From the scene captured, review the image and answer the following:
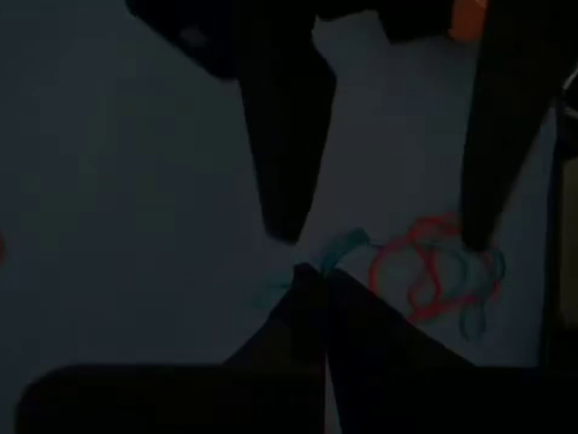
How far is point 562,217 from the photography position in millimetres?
404

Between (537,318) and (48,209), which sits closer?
(48,209)

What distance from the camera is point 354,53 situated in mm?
397

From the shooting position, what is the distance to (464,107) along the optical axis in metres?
0.413

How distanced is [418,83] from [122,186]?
1.007 feet

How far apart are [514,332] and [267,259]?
9.36 inches

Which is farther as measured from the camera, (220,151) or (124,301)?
(220,151)

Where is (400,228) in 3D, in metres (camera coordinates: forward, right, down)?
(0.353, 0.101, 0.010)

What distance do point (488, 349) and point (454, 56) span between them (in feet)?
1.016

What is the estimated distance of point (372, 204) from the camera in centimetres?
35.3

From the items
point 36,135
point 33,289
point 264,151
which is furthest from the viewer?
point 36,135

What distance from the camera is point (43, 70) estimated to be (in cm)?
31.3

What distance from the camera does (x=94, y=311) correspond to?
274 mm

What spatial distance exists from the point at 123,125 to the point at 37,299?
145 millimetres

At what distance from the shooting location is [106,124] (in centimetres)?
31.3

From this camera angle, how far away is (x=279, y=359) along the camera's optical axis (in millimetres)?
60

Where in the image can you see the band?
[341, 245]

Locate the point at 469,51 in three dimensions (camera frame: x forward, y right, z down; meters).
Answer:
(0.439, 0.204, -0.188)
